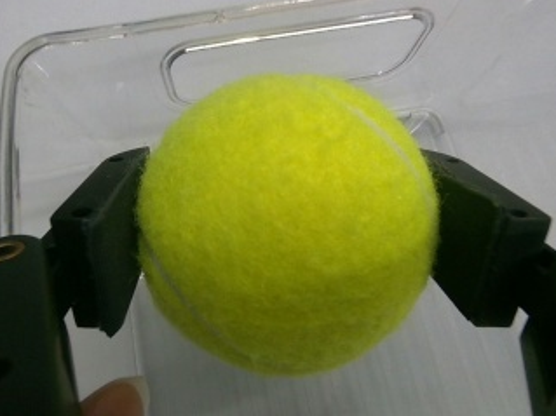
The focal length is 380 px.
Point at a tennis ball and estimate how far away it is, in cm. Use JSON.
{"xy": [286, 204], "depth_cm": 7.4}
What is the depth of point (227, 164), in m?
0.08
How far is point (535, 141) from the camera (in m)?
0.17
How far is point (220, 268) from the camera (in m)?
0.08
